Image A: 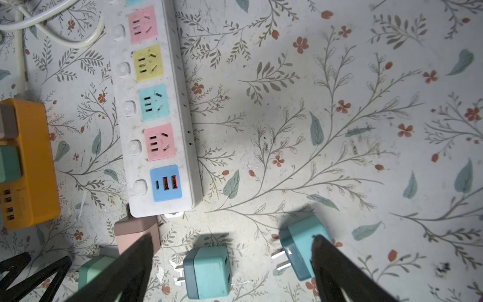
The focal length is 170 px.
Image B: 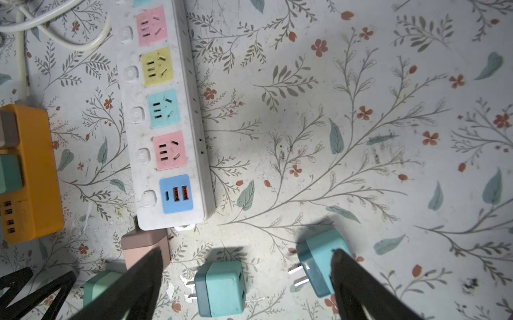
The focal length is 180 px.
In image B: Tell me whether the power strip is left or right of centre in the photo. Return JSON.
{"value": "left"}
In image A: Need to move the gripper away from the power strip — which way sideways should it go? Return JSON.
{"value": "right"}
